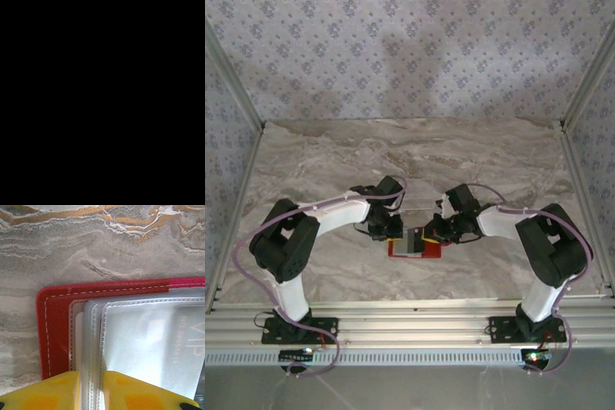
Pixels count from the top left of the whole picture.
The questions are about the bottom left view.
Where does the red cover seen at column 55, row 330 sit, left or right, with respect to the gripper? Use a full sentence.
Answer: In this image, the red cover seen at column 55, row 330 sits on the gripper's left.
